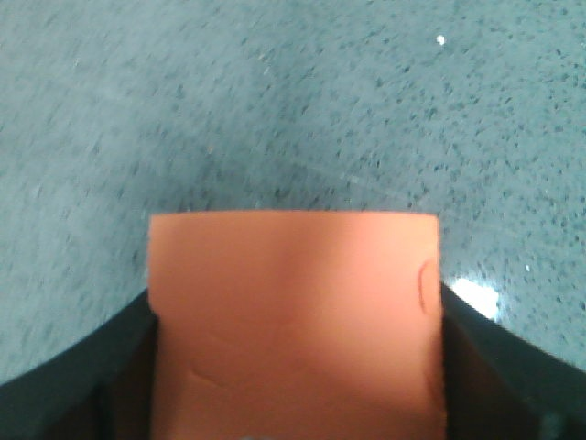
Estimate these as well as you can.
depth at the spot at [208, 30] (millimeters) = 229
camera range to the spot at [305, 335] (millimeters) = 89
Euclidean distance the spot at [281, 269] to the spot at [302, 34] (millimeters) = 164
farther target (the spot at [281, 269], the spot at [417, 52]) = spot at [417, 52]
